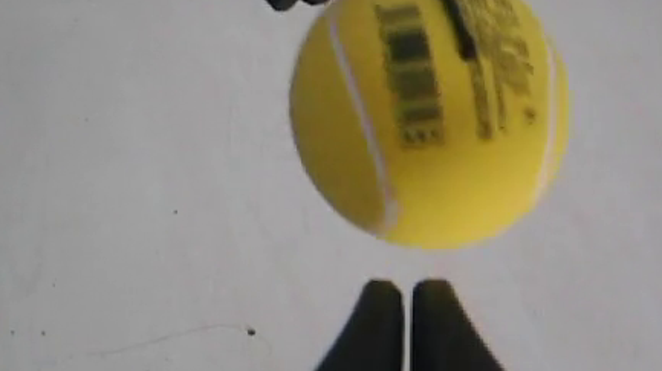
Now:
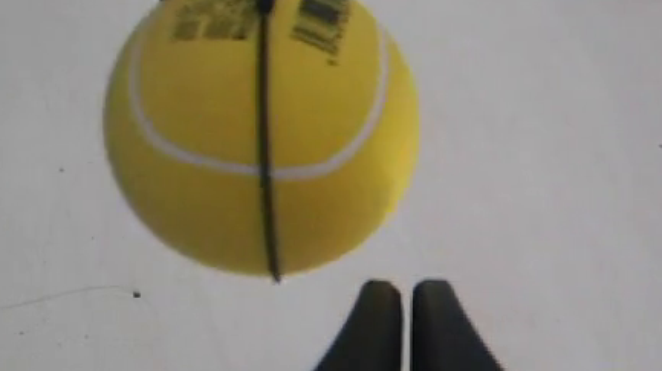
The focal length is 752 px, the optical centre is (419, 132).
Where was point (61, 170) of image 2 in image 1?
[174, 212]
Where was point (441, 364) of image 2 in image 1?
on the gripper
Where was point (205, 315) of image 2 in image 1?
[316, 351]
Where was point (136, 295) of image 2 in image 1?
[251, 332]
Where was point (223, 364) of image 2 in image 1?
out of view
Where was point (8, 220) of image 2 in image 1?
[129, 263]
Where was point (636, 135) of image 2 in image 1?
out of view
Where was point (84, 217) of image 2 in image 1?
[198, 257]
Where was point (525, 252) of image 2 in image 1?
[624, 282]
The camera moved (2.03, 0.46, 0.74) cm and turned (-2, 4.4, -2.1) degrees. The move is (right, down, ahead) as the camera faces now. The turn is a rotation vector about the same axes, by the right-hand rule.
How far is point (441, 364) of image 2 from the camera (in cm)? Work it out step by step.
In image 1: it moves with the camera, so can't triangulate
Estimated depth ~ 8.9 cm
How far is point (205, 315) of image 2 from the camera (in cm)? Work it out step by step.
In image 1: (316, 351)
Lens distortion: small
With the camera's turn undone = (316, 351) rotated by (2, -4.4, 2.1) degrees = (250, 321)
Disparity in x = 250 - 205 = 45 px
Pixels from centre = 250 - 419 = -169 px
Depth = (focal length * move right - pixels from centre * move ahead) / disparity = (752 * 2.03 - (-169) * 0.74) / 45 = (1526.56 - (-125.06)) / 45 = 1651.62 / 45 = 36.7 cm
